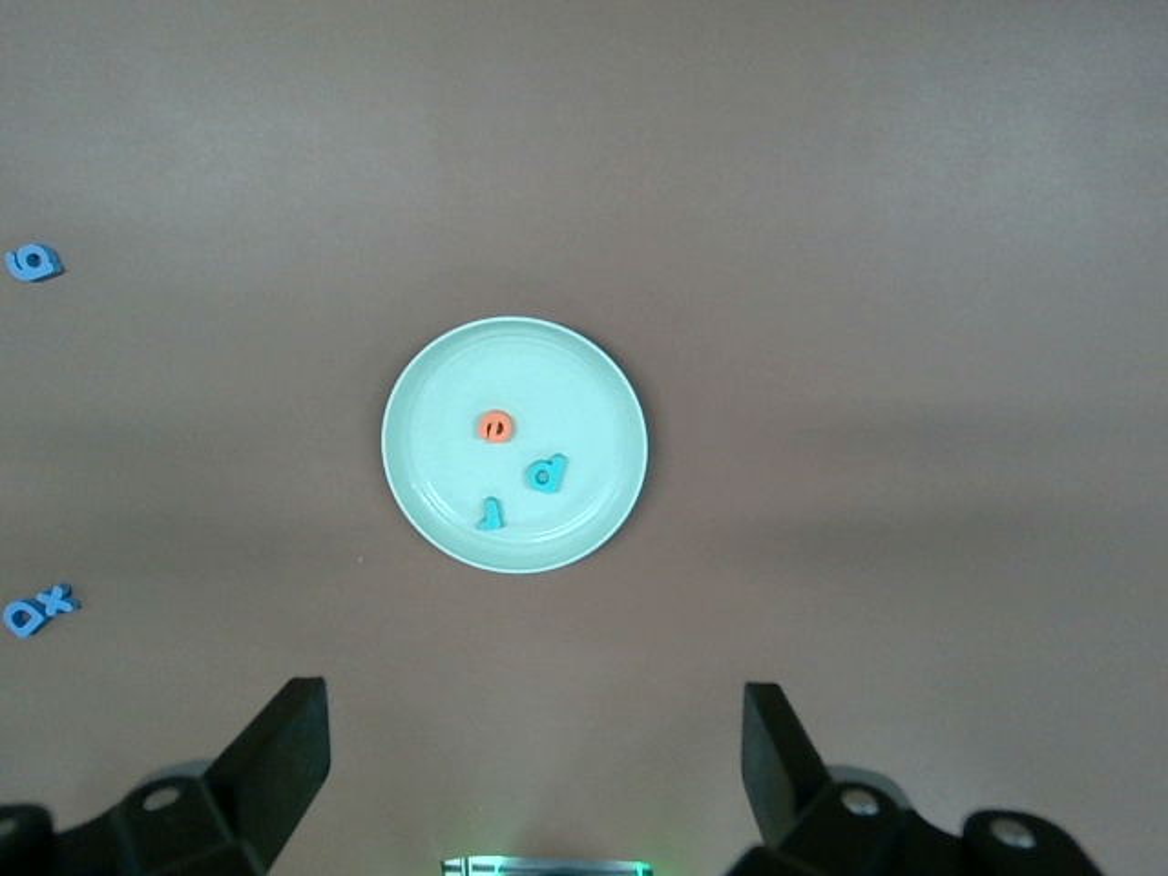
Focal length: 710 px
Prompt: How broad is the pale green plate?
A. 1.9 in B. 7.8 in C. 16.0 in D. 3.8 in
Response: B.

